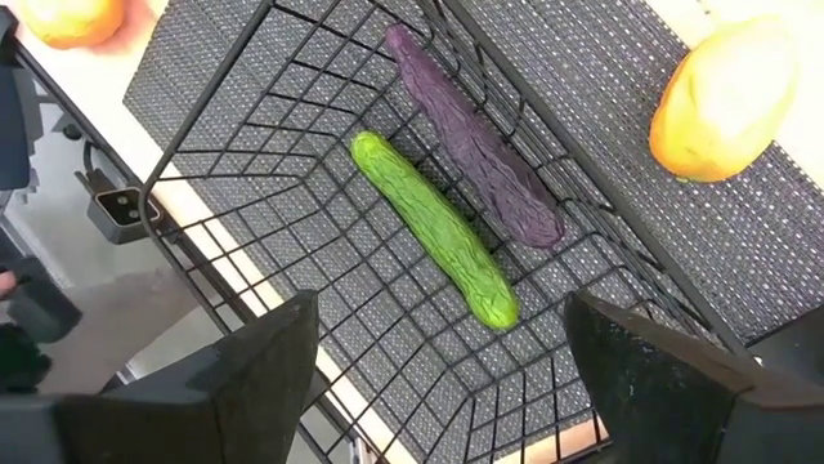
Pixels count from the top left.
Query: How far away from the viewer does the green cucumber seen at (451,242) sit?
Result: 28.2 cm
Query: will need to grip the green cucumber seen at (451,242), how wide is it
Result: 3.2 cm
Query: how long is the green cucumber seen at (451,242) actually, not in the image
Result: 16.5 cm
